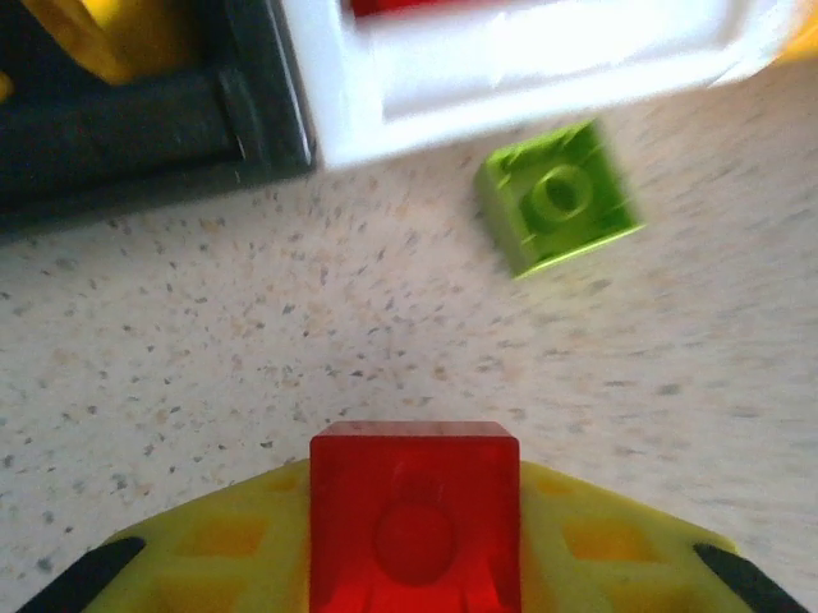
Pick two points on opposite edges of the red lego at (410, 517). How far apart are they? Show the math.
Physical size ~ 2.9 cm
Edge pixels: (311, 517), (519, 517)
Size in the image = 519 - 311 = 208 px
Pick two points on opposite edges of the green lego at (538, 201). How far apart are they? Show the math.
Physical size ~ 3.6 cm
Edge pixels: (488, 224), (613, 169)
Size in the image = sqrt((613 - 488)**2 + (224 - 169)**2) = 137 px
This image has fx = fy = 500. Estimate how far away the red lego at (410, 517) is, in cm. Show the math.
Depth = focal length * physical size / size in the image = 500 * 2.9 / 208 = 7.0 cm
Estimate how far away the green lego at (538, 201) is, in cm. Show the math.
Depth = focal length * physical size / size in the image = 500 * 3.6 / 137 = 13.1 cm
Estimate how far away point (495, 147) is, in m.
0.150
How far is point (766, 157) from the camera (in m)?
0.156
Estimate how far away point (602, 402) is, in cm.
14.3
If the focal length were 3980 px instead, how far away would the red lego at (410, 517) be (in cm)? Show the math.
Depth = focal length * physical size / size in the image = 3980 * 2.9 / 208 = 55.5 cm
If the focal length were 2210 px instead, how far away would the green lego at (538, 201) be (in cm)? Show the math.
Depth = focal length * physical size / size in the image = 2210 * 3.6 / 137 = 58.1 cm
